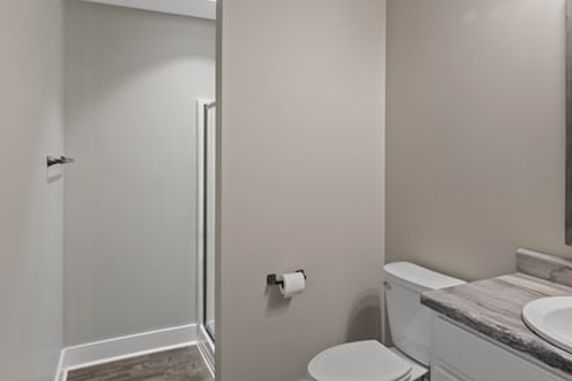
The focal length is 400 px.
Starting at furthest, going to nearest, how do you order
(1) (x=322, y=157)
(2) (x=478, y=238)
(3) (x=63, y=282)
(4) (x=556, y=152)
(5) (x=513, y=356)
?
(3) (x=63, y=282)
(1) (x=322, y=157)
(2) (x=478, y=238)
(4) (x=556, y=152)
(5) (x=513, y=356)

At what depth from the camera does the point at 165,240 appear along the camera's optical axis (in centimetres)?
283

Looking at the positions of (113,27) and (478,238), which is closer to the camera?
(478,238)

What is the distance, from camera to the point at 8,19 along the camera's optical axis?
1098 millimetres

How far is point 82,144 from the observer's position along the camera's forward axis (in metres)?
2.56

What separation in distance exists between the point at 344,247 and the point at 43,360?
1.53 meters

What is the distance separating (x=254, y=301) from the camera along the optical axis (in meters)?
2.07

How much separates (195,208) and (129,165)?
0.54 m

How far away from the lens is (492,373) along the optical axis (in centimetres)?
117

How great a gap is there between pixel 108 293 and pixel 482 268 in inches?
89.1

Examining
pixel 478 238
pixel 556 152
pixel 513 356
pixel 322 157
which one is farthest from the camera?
pixel 322 157

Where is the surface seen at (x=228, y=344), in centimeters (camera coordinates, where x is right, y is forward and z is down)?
(-28, 204, 75)

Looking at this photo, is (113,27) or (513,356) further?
(113,27)

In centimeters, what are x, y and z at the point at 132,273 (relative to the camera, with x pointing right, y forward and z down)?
(-103, 276, 54)

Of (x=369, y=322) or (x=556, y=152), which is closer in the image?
(x=556, y=152)

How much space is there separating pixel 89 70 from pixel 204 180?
1.03 meters

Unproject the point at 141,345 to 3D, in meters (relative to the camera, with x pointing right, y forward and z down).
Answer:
(-0.97, 2.81, 1.03)

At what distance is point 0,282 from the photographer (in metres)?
1.09

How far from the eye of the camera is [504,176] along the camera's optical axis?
5.51 ft

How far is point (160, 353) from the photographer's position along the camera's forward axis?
2.82m

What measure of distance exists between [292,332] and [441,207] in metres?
1.01

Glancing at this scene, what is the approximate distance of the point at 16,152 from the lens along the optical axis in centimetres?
124

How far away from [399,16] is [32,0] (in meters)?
1.78
